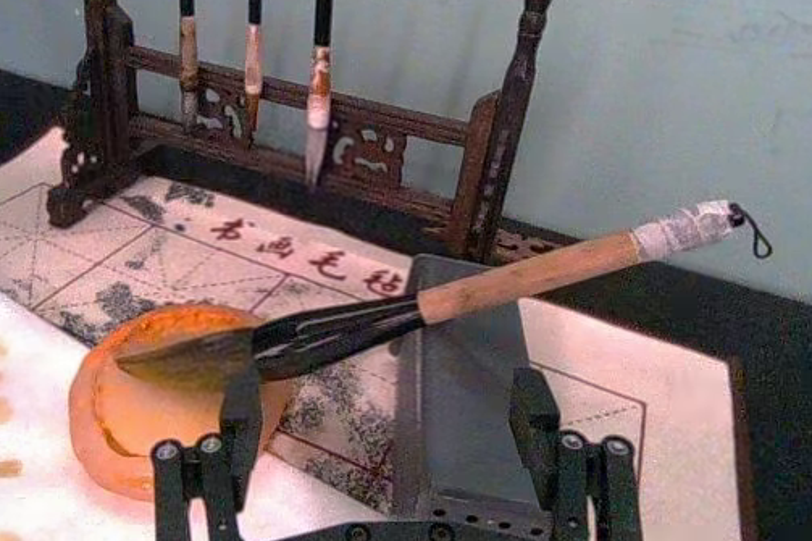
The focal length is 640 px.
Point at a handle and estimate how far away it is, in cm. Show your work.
Location: (701, 225)
Endpoints: (420, 309), (738, 213)
Size in pixels = sqrt((738 - 420)^2 + (309 - 213)^2) = 332 px
Real size ≈ 11.8 cm
Distance from the camera = focal length * real size / size in pixels = 640 * 11.8 / 332 = 22.7 cm
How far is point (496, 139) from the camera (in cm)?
31.2
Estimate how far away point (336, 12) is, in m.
0.456
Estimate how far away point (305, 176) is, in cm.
36.1
